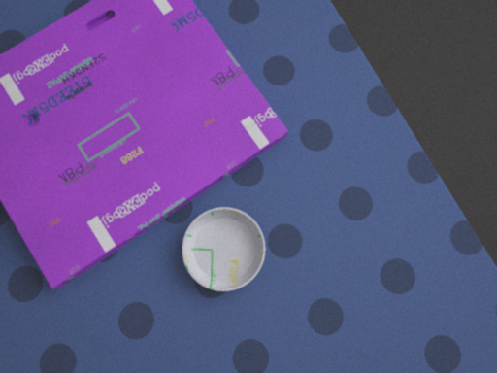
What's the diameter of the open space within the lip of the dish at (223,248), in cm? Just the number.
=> 5.2
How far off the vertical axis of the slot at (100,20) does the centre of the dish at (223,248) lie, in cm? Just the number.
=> 18.8
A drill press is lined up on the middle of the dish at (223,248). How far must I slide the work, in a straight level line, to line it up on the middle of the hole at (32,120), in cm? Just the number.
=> 16.0
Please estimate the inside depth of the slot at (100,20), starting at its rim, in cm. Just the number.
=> 0.5
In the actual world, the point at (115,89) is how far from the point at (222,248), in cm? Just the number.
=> 13.4
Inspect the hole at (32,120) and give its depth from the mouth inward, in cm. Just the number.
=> 0.3
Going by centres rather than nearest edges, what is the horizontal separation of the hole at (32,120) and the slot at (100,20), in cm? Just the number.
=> 8.7
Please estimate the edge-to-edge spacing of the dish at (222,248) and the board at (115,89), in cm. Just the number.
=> 1.4
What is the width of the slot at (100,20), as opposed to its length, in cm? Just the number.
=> 0.7
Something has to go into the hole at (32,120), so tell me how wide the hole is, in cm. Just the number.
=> 1.0
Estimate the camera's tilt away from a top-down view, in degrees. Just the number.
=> 10
